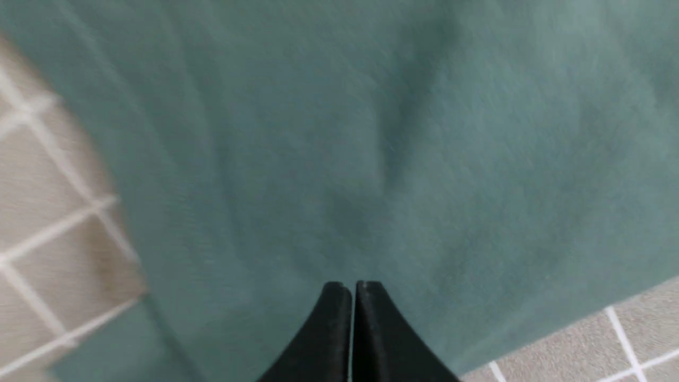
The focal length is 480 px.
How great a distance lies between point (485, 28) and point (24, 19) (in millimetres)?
145

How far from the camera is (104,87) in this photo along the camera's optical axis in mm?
157

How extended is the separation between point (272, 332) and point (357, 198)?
0.200 ft

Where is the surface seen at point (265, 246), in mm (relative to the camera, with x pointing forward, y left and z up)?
(170, 27, -18)

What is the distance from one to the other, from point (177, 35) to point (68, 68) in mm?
38

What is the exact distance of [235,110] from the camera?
158 millimetres

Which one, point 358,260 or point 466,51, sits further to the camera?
point 358,260

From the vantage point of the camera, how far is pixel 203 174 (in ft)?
0.538

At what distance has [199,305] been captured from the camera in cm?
17.7

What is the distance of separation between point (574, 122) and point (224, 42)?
11.5 cm

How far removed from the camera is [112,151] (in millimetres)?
162

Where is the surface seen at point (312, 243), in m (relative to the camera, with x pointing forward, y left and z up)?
(0.170, 0.010, -0.016)

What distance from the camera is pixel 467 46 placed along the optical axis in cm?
14.9

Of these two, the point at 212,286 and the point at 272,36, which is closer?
the point at 272,36

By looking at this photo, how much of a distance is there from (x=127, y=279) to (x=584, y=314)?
0.545ft

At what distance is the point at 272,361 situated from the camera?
0.183 metres

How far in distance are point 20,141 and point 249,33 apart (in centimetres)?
8.6

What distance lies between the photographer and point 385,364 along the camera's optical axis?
0.079 meters

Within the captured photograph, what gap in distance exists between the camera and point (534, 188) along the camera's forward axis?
6.33 inches

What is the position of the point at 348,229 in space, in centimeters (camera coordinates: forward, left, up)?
(16.8, -0.2, -1.1)
